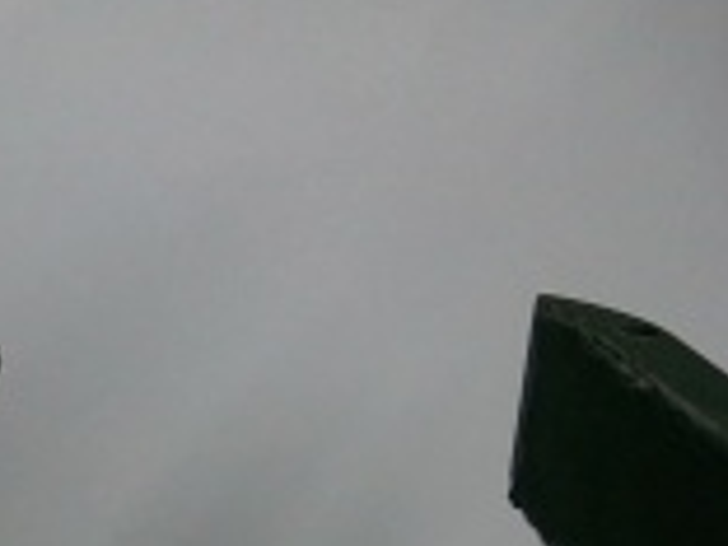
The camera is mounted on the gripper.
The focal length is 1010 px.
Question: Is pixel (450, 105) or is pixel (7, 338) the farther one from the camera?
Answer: pixel (450, 105)

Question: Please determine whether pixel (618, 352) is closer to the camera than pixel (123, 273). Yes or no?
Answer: Yes.

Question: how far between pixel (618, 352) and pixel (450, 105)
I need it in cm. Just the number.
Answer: 18.9

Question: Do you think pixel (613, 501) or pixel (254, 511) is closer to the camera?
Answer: pixel (613, 501)

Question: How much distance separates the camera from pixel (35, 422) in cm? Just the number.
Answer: 19.5

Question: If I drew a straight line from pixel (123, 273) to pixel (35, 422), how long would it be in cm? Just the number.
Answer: 4.2

